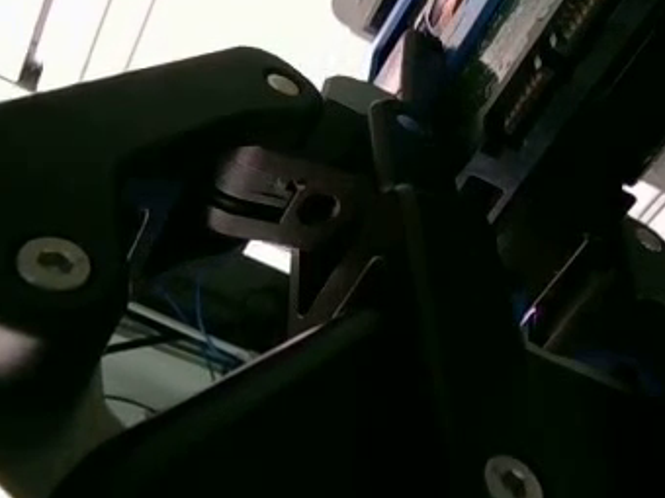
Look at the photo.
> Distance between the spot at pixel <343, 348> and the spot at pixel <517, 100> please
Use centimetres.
5.5 cm
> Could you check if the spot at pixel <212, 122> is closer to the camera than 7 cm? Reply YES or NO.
NO
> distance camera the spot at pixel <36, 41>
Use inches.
13.4 in
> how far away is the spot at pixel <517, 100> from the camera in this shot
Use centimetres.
11.7 cm
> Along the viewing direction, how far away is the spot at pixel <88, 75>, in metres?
0.348 m
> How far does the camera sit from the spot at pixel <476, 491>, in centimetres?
6.6 cm
